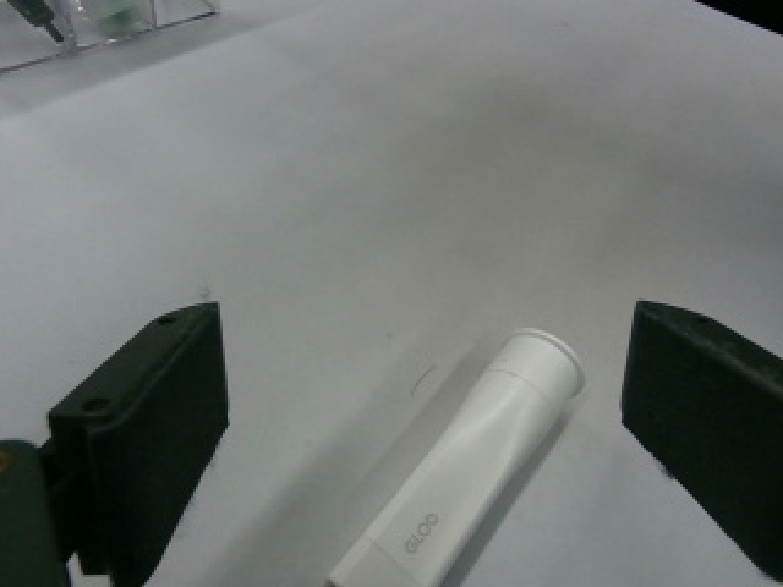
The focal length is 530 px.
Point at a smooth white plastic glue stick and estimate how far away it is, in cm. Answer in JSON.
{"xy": [404, 553], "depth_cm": 11.6}
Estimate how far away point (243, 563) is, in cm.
12.7
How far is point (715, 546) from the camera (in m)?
0.151
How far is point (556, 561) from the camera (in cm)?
14.0
